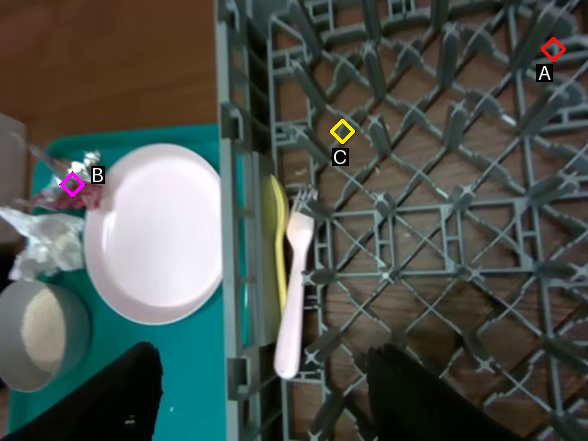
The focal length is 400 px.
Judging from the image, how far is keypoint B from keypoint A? 0.454 meters
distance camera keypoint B 0.410 meters
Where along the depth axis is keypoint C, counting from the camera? 0.359 meters
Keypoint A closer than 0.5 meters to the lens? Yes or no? yes
